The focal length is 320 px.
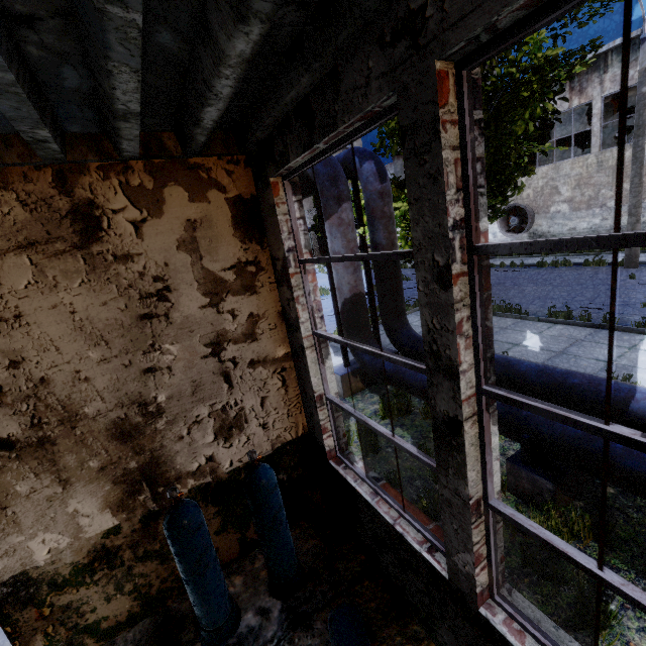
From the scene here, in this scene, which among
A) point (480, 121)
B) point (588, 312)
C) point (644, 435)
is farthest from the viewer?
point (588, 312)

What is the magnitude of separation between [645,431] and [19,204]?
6.52m

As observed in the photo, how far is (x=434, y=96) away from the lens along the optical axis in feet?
4.61

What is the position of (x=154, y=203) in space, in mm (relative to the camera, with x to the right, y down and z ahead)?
(-1557, -1108, 2992)

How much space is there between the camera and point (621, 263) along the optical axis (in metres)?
14.6

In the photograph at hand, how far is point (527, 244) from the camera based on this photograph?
4.46ft

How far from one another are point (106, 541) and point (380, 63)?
448 cm

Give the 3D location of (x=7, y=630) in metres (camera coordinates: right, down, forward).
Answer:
(-2.81, 2.74, 2.88)

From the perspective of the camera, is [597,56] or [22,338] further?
[597,56]

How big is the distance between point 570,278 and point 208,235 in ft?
53.9

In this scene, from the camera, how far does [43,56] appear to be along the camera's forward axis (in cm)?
162

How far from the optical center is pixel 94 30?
4.42ft

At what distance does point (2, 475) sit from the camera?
2717mm

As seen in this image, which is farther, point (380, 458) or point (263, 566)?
point (380, 458)

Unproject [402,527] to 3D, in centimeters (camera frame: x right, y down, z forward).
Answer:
(70, 179, 284)

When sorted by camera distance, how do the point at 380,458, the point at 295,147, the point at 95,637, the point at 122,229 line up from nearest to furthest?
the point at 295,147 → the point at 122,229 → the point at 95,637 → the point at 380,458

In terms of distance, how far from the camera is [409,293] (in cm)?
1727

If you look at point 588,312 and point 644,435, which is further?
point 588,312

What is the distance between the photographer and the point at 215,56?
1662 millimetres

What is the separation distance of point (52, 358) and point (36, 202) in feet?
4.23

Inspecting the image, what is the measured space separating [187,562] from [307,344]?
225 centimetres

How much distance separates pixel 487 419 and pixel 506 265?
20.7 meters

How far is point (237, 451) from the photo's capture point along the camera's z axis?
3.73 meters
